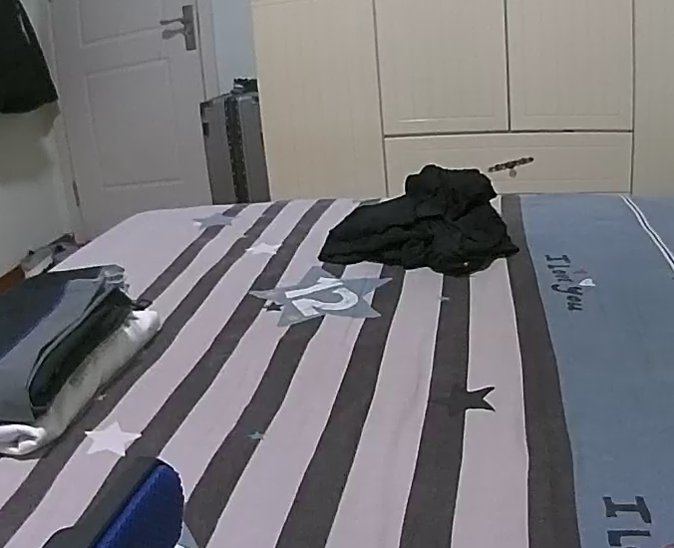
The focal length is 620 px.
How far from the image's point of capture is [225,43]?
7.781 ft

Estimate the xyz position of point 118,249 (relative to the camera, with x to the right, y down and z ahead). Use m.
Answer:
(-0.456, -0.050, 1.216)

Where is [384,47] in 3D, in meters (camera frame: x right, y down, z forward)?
(0.127, -0.681, 1.756)

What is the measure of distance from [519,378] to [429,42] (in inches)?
53.29

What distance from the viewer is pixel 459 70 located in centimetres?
173.8

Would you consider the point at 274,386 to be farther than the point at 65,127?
No

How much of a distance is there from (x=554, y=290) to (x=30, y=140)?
99.55 inches

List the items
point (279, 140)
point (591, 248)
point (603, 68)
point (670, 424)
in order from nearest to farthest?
point (670, 424), point (591, 248), point (603, 68), point (279, 140)

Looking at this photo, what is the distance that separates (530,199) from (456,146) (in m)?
0.65

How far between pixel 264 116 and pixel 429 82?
0.53m

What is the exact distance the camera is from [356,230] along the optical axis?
1068 millimetres

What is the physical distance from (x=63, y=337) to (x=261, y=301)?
333 millimetres

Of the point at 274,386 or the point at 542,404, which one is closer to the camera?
the point at 542,404

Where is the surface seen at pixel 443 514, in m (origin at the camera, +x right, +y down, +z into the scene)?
(0.081, 0.195, 0.465)

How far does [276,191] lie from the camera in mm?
2002

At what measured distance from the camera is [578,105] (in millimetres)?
1698

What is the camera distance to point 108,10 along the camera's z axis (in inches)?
94.62

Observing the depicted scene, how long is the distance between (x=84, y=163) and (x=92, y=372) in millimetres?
2314

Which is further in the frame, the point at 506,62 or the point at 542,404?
the point at 506,62

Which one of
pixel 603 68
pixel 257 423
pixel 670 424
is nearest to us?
pixel 670 424

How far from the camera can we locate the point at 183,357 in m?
0.78

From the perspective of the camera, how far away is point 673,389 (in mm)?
578

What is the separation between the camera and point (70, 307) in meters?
0.71
